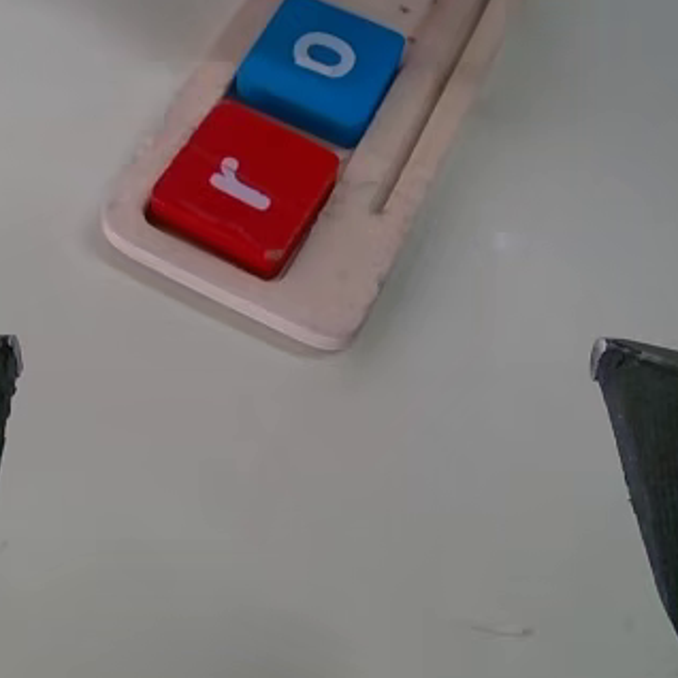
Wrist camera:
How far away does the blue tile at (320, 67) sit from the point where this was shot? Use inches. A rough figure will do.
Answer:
7 in
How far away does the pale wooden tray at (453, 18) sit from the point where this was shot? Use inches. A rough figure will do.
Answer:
8 in
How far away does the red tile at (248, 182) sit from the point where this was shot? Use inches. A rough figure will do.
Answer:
7 in
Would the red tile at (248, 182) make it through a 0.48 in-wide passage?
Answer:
nope
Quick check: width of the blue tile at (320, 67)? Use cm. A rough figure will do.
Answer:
3 cm
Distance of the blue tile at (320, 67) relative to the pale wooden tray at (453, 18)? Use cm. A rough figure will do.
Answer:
4 cm
